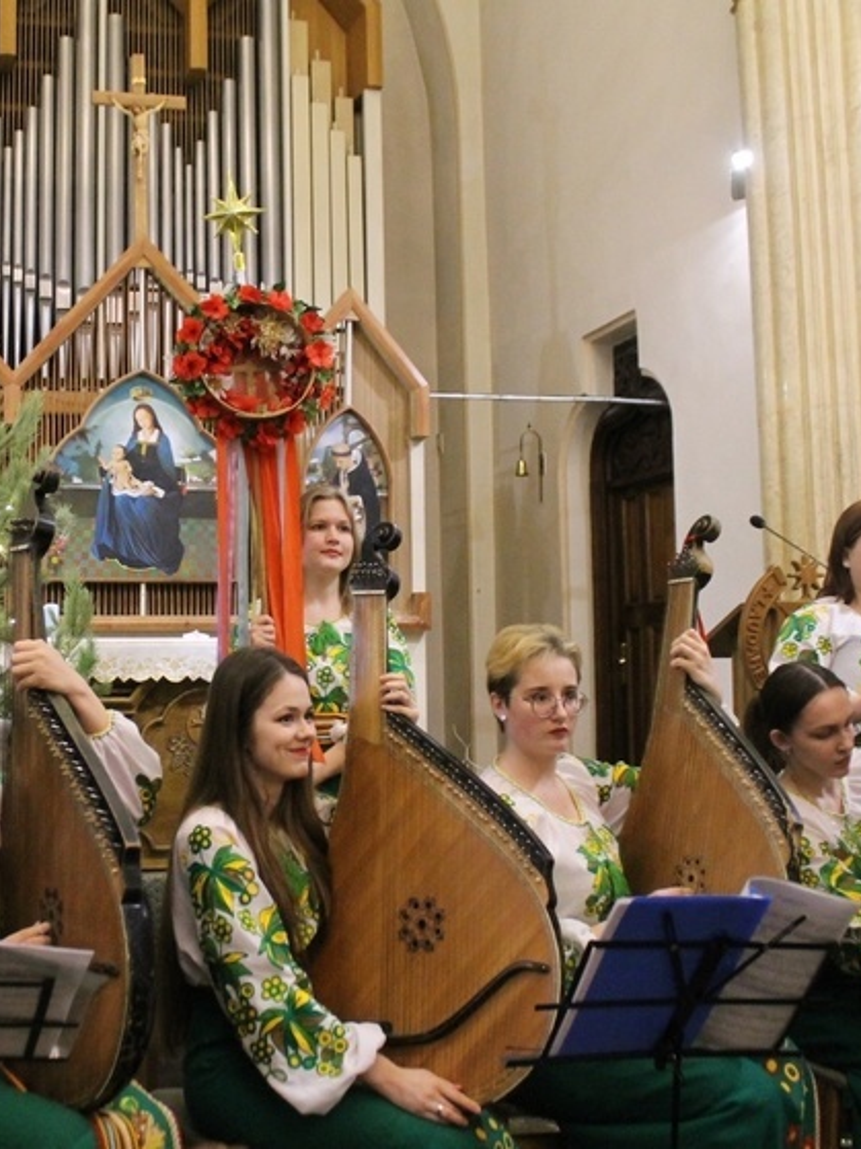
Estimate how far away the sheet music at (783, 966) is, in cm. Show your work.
Edges: (796, 884), (743, 1054)
True size ≈ 32.6 cm
Apparent size = √((796 - 743)² + (1054 - 884)²) = 178 px
Focal length ≈ 1680 px
Distance from the camera = focal length · true size / apparent size = 1680 · 32.6 / 178 = 307.7 cm
